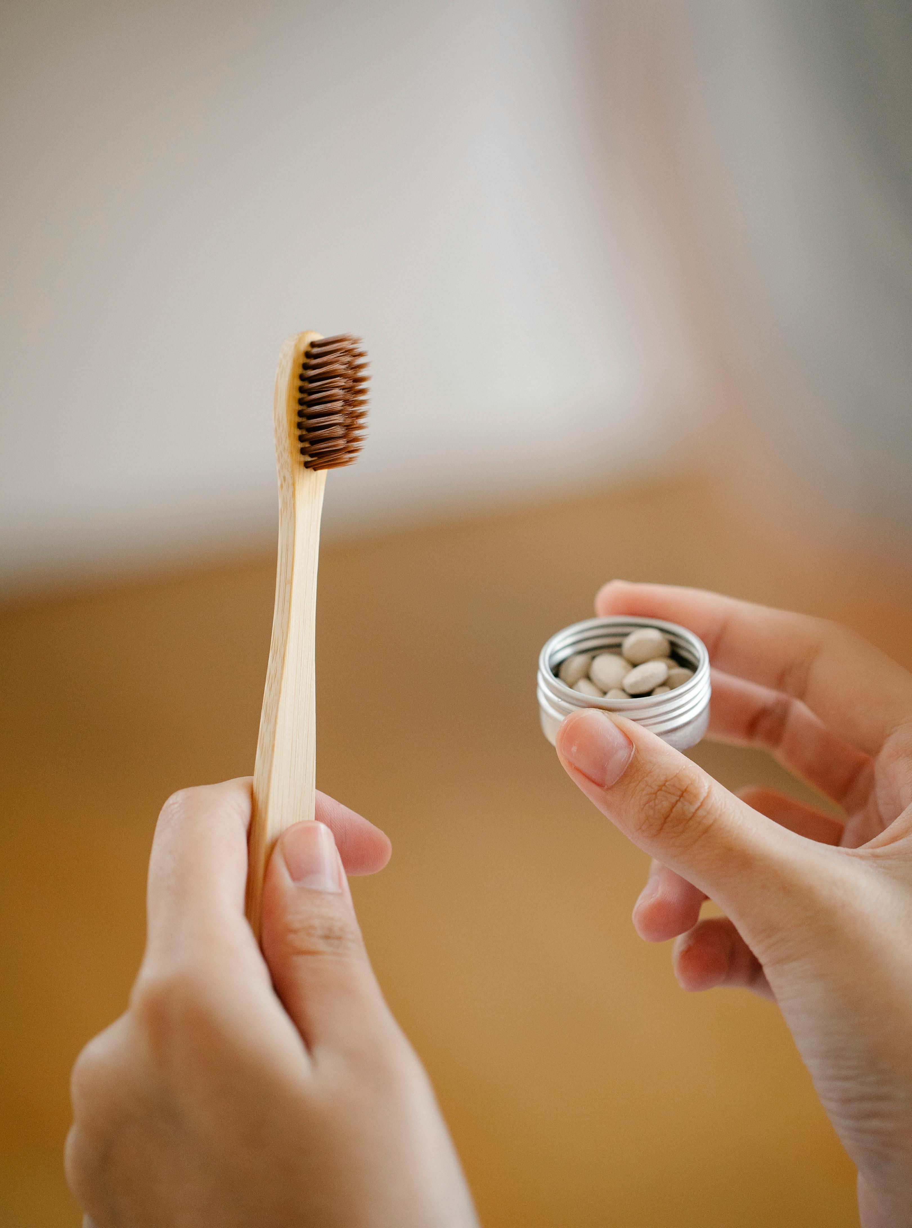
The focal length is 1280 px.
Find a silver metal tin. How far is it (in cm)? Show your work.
Pixel: (642, 709)
Endpoints: (538, 662), (708, 696)
Apparent span = sqrt((708 - 538)^2 + (696 - 662)^2) = 173 px
True span: about 3.7 cm
Distance = focal length * true span / apparent span = 1280 * 3.7 / 173 = 27.4 cm
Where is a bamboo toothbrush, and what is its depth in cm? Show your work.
Pixel: (291, 667)
Endpoints: (257, 937), (326, 338)
Apparent span = sqrt((326 - 257)^2 + (937 - 338)^2) = 603 px
True span: about 12.0 cm
Distance = focal length * true span / apparent span = 1280 * 12.0 / 603 = 25.5 cm
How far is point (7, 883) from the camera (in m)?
0.390
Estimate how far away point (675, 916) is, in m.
0.300
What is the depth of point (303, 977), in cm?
21.7
